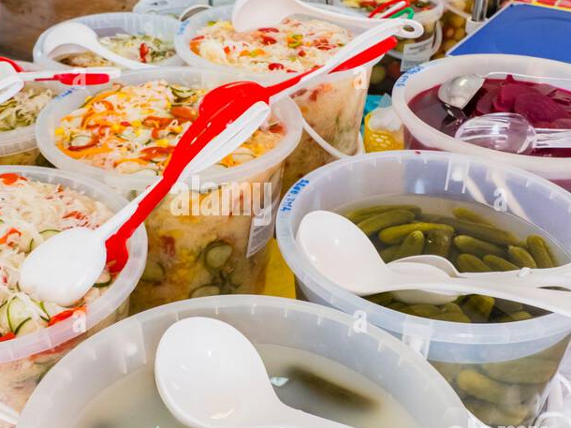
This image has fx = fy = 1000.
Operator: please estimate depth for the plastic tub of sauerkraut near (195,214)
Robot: Relative to the camera, the plastic tub of sauerkraut near (195,214) sits at a depth of 86.9 cm.
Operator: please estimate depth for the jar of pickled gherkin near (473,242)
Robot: Relative to the camera, the jar of pickled gherkin near (473,242) sits at a depth of 88.3 cm.
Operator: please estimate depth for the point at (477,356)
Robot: Relative to the camera, the point at (477,356) sits at a depth of 74.4 cm.
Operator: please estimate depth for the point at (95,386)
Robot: Relative to the camera, the point at (95,386) sits at a depth of 73.4 cm.
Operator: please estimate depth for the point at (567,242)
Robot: Relative to the camera, the point at (567,242) sits at a depth of 89.4 cm.
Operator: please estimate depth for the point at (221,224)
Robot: Relative to the camera, the point at (221,224) sits at a depth of 89.2 cm.
